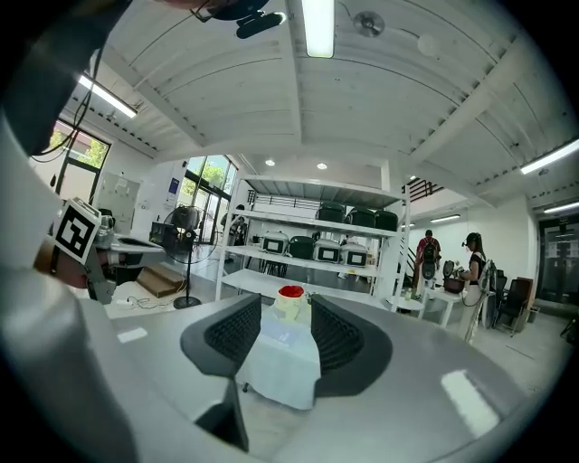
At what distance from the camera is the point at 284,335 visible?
68.9 cm

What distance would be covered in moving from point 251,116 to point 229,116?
356 mm

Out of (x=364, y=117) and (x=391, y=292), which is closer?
(x=364, y=117)

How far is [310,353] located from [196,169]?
19.355 feet

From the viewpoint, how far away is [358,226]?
1.25 metres

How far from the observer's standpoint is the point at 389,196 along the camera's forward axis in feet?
4.16

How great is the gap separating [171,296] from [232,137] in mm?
2924

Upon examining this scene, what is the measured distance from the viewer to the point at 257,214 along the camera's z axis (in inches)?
55.57

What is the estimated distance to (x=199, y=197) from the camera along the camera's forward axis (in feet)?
15.78

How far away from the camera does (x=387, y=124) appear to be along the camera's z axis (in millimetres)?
1327

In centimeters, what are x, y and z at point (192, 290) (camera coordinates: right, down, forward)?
(-176.4, 116.4, 210.6)

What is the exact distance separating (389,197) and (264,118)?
199.2cm

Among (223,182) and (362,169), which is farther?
(223,182)

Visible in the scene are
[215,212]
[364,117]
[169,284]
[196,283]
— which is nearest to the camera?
[364,117]

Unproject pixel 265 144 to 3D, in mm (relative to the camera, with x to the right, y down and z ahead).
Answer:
(-363, -1407, 2059)

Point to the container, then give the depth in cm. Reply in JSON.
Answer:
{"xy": [290, 292], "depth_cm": 100.6}

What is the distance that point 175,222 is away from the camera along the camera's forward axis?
3542 mm

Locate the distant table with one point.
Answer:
(286,366)

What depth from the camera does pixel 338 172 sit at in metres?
3.96
